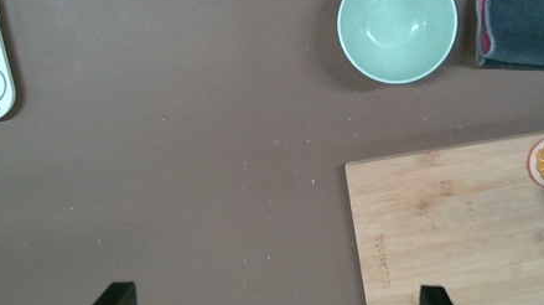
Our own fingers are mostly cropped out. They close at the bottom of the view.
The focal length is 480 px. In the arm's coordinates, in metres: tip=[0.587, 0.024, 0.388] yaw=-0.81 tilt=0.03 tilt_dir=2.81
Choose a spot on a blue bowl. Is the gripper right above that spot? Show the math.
Blue bowl: pixel (398, 11)
Where the gripper would land: (309, 130)
Error right in the image ≈ 0.099 m
Error up in the image ≈ 0.131 m
Image right, in the arm's axes = (cos(yaw), sin(yaw)) = (cos(-0.81), sin(-0.81)) = (0.689, -0.724)
Image up, in the arm's axes = (-sin(yaw), cos(yaw)) = (0.724, 0.689)
Move = error right * image right + error up * image up = 0.099 * (0.689, -0.724) + 0.131 * (0.724, 0.689) = (0.163, 0.019) m
Goal = tip + move = (0.587, 0.024) + (0.163, 0.019) = (0.750, 0.043) m
Distance to move = sqrt(0.163^2 + 0.019^2) = 0.164 m
Lined up (within 0.02 m)? 0.164 >= 0.02, so no
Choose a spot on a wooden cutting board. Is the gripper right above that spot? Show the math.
Wooden cutting board: pixel (455, 218)
Where the gripper would land: (309, 130)
Error right in the image ≈ 0.167 m
Error up in the image ≈ -0.102 m
Image right, in the arm's axes = (cos(yaw), sin(yaw)) = (cos(-0.81), sin(-0.81)) = (0.689, -0.724)
Image up, in the arm's axes = (-sin(yaw), cos(yaw)) = (0.724, 0.689)
Move = error right * image right + error up * image up = 0.167 * (0.689, -0.724) + (-0.102) * (0.724, 0.689) = (0.041, -0.191) m
Goal = tip + move = (0.587, 0.024) + (0.041, -0.191) = (0.628, -0.167) m
Distance to move = sqrt(0.041^2 + (-0.191)^2) = 0.195 m
Lined up (within 0.02 m)? 0.195 >= 0.02, so no
